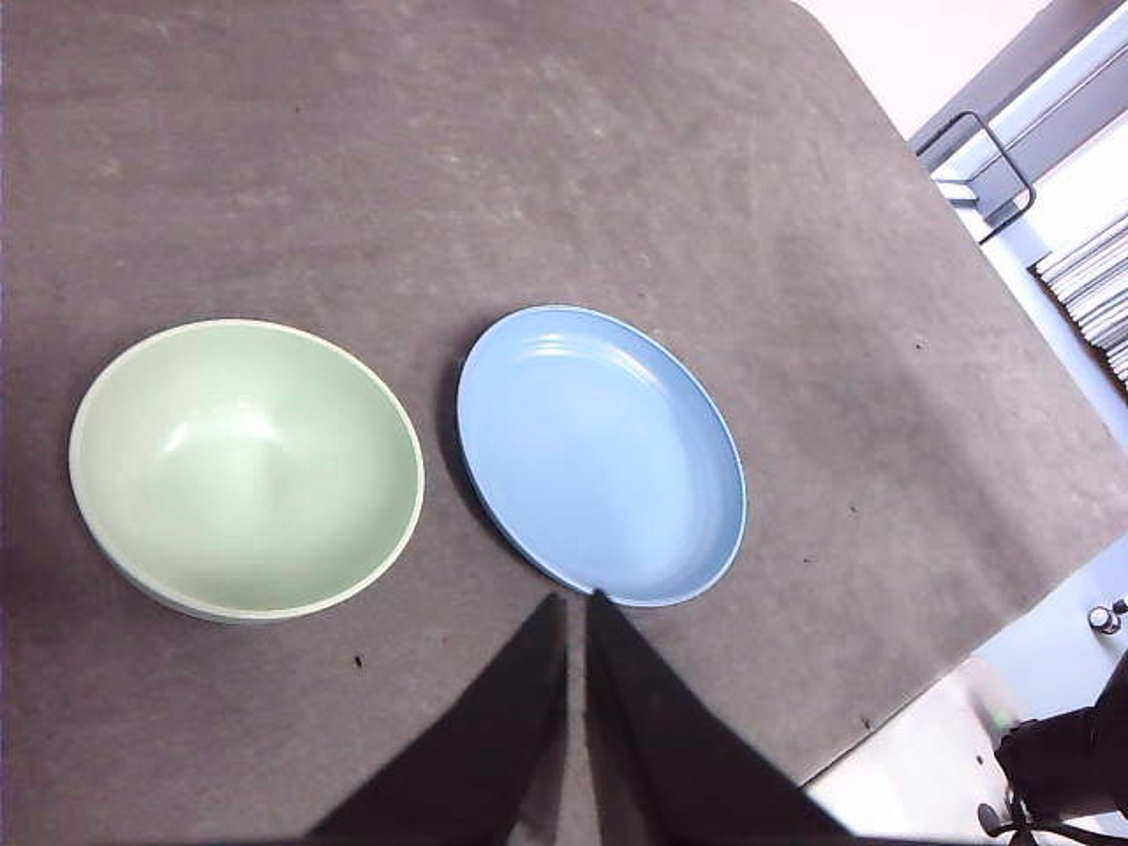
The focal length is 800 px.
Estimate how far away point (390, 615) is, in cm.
38.3
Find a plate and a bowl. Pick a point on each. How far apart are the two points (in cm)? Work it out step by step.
Plate: at (600, 452), depth ≈ 49.2 cm
Bowl: at (244, 469), depth ≈ 37.4 cm
Gap in the image plane ≈ 16.9 cm
Depth gap = 49.2 − 37.4 = 11.8 cm
Total distance = √(gap in the image plane² + depth gap²) = √(16.9² + 11.8²) = 20.6 cm
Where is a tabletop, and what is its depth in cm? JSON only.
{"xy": [531, 159], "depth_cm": 61.4}
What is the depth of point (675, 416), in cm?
53.6
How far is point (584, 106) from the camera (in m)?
0.691
